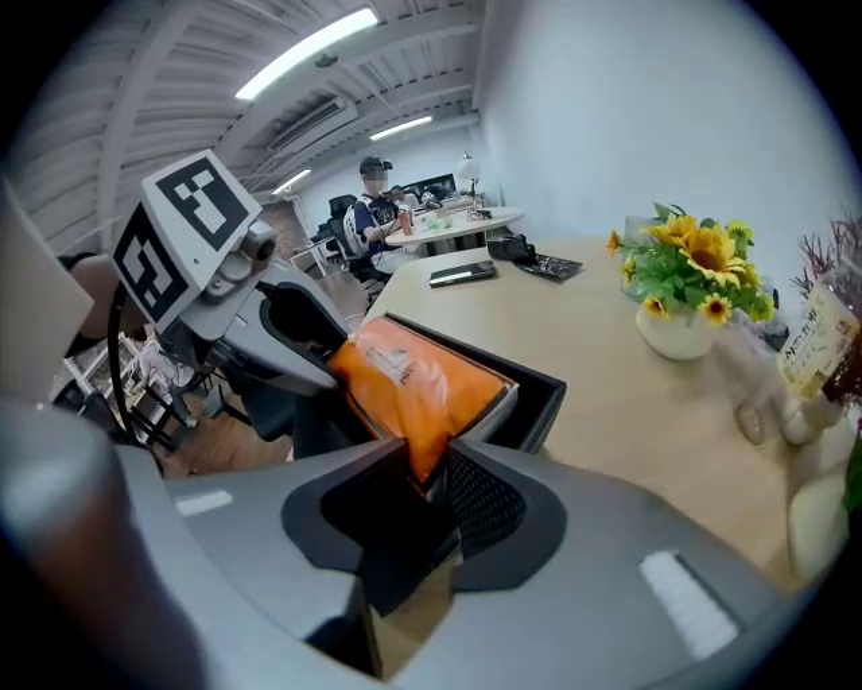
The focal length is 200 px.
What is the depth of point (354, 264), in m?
1.88
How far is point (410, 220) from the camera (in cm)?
119.4
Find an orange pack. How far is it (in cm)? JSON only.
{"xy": [411, 388], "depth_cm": 12.7}
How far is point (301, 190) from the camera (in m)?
3.88
